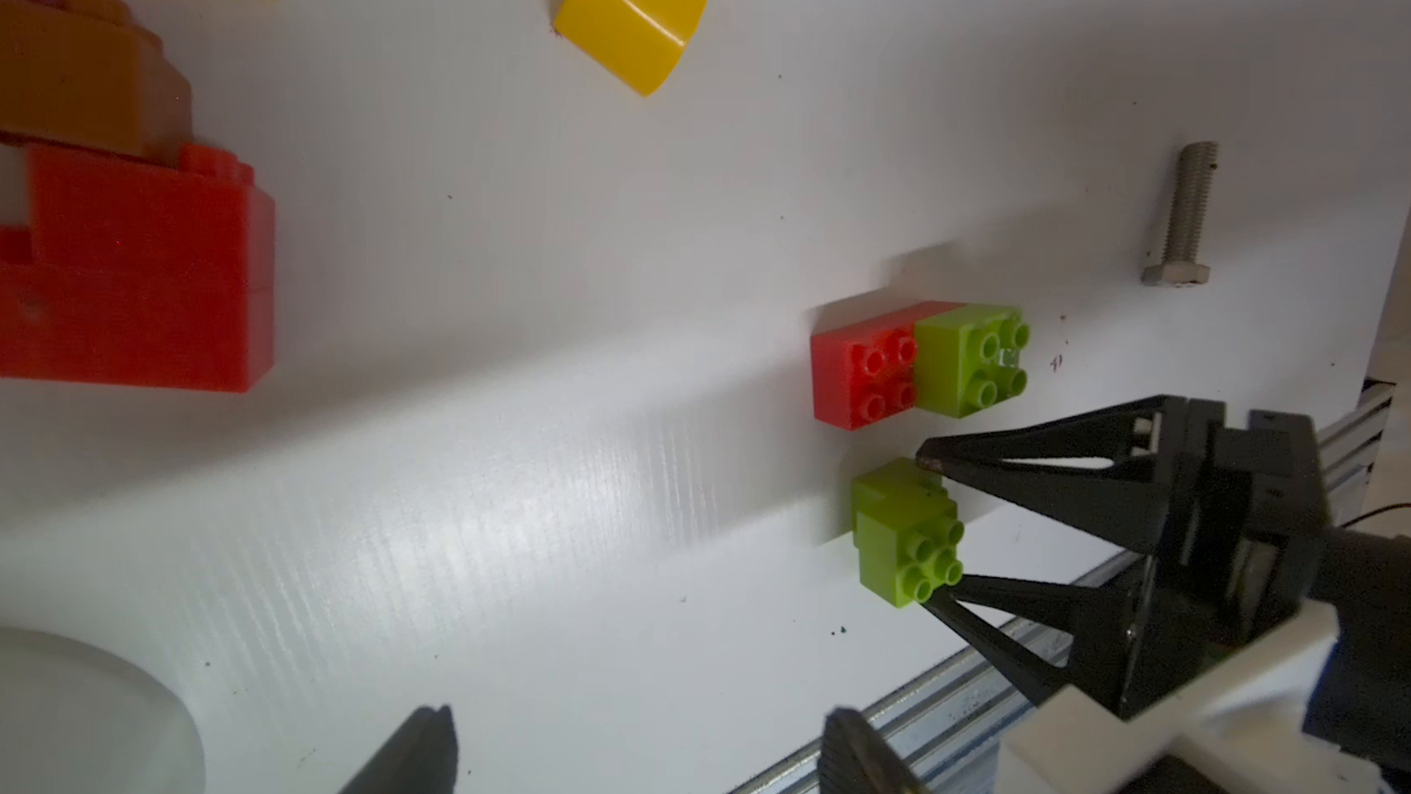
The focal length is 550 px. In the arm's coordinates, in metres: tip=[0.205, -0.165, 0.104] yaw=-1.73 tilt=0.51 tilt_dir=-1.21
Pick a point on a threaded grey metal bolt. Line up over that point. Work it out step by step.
Threaded grey metal bolt: at (1178, 271)
Where the gripper would land: (512, 534)
Error right in the image ≈ 0.330 m
Error up in the image ≈ 0.078 m
Image right, in the arm's axes = (cos(yaw), sin(yaw)) = (cos(-1.73), sin(-1.73)) = (-0.159, -0.987)
Image up, in the arm's axes = (-sin(yaw), cos(yaw)) = (0.987, -0.159)
Move = error right * image right + error up * image up = 0.330 * (-0.159, -0.987) + 0.078 * (0.987, -0.159) = (0.025, -0.338) m
New position = tip + move = (0.205, -0.165) + (0.025, -0.338) = (0.230, -0.503) m
Distance to move = sqrt(0.025^2 + (-0.338)^2) = 0.339 m
Lined up before the move (within 0.02 m)? 0.339 >= 0.02, so no
